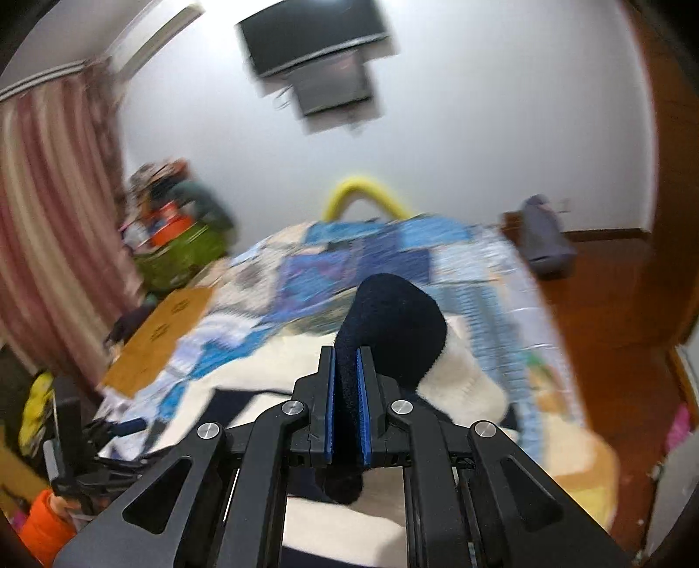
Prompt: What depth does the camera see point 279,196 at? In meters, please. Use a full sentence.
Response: Point 279,196 is at a depth of 1.58 m.

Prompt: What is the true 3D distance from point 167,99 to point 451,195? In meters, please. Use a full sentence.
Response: As the crow flies, point 167,99 to point 451,195 is 2.00 m.

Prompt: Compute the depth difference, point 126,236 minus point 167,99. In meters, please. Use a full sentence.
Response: Taking point 167,99 as the reference, point 126,236 is farther away by 0.26 m.

